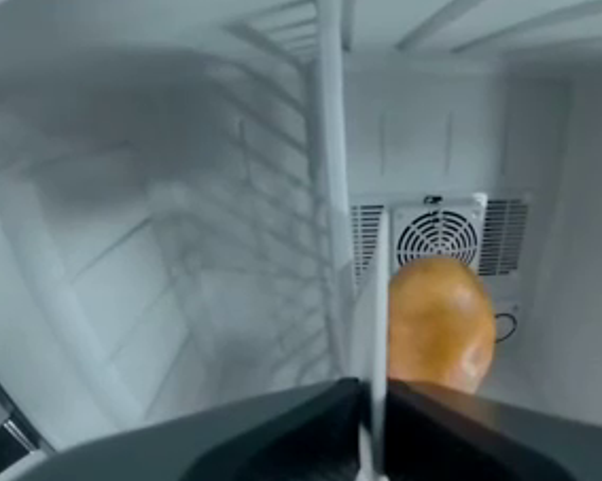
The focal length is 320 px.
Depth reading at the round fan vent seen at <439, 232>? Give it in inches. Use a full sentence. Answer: Looking through the camera, the round fan vent seen at <439, 232> is about 11.2 inches away.
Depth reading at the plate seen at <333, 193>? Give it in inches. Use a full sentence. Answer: Looking through the camera, the plate seen at <333, 193> is about 4.2 inches away.
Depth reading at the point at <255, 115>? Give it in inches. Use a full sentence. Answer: Looking through the camera, the point at <255, 115> is about 10.5 inches away.
